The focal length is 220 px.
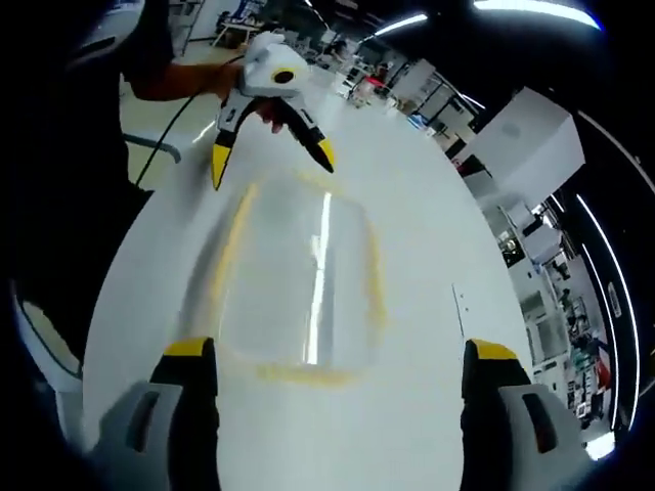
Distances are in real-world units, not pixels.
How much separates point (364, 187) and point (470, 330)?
39.3cm

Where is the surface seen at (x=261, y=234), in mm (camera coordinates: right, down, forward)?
(-98, -19, 260)

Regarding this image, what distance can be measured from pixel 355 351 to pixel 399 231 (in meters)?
0.267

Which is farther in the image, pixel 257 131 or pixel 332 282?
pixel 257 131

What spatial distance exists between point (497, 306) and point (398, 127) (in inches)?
40.39

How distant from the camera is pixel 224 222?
0.785 feet

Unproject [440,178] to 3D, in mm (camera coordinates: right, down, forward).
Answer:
(463, -328, 875)

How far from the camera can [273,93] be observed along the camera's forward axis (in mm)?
209

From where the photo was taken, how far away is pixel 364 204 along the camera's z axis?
1.361 ft

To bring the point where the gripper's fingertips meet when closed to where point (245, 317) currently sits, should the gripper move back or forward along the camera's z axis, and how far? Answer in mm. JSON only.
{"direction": "forward", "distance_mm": 71}

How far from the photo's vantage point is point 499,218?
2.456 m

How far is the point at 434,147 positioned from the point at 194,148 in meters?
1.507

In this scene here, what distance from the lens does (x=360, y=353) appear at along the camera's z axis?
24.2 cm

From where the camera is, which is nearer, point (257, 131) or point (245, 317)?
point (245, 317)

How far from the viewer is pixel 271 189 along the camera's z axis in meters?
0.308

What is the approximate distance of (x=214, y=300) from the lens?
0.189m

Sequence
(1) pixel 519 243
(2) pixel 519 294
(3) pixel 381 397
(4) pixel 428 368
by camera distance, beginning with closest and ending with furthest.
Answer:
(3) pixel 381 397
(4) pixel 428 368
(2) pixel 519 294
(1) pixel 519 243

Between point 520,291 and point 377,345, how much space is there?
2.284m

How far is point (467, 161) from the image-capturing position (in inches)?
93.91

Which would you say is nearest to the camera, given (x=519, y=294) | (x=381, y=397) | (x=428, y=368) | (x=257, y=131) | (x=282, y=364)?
(x=282, y=364)

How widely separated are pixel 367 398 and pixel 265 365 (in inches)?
5.00

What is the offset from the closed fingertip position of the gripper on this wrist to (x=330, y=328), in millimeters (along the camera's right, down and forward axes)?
(-22, 37, 113)

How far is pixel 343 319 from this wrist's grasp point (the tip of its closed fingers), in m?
0.132

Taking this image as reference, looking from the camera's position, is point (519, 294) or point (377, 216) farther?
point (519, 294)

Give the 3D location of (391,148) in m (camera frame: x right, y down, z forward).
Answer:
(0.191, -0.371, 0.715)

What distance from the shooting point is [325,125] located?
543 millimetres

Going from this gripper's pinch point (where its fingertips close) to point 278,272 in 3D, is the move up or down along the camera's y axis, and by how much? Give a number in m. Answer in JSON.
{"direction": "up", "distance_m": 0.029}
